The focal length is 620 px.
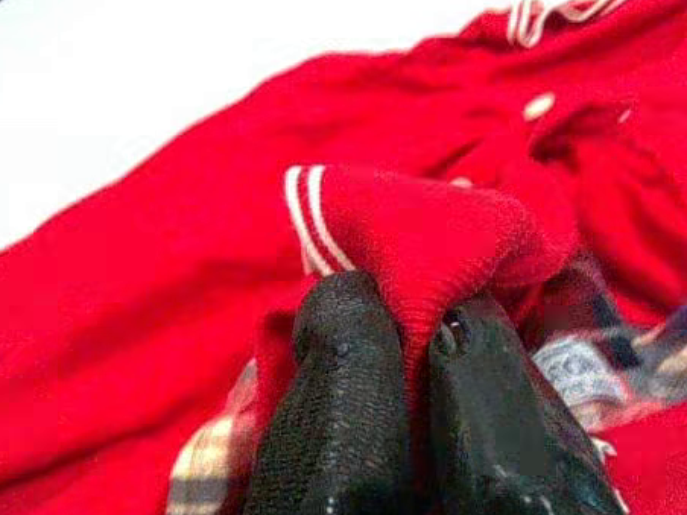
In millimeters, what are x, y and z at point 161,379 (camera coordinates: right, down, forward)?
(-72, 49, 242)

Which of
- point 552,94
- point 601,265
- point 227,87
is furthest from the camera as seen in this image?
point 227,87

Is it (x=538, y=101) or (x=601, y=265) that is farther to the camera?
(x=538, y=101)

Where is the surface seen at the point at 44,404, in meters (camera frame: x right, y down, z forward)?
(-0.121, 0.060, 0.246)

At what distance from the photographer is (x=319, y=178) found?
11.3 cm

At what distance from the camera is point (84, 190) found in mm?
364

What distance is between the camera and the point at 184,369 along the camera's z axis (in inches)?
9.54

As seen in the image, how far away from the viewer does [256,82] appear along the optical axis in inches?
15.07

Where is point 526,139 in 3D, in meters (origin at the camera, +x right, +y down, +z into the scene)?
(0.080, -0.051, 0.262)

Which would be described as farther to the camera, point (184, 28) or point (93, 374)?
point (184, 28)

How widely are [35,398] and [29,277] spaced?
0.079 m

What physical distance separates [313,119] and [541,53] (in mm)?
121

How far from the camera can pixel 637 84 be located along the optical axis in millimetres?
267

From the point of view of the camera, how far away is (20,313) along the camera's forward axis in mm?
287

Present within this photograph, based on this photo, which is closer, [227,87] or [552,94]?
[552,94]

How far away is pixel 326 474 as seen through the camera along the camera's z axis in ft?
0.187

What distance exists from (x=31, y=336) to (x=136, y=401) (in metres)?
0.067

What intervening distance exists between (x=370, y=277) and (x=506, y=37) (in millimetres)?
282

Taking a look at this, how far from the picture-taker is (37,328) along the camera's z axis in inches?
10.66

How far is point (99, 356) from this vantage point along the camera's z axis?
0.255 metres

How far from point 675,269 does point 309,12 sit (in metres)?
0.317

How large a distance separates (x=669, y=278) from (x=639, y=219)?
0.029m

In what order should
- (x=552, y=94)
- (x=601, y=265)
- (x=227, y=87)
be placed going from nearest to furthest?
(x=601, y=265) → (x=552, y=94) → (x=227, y=87)
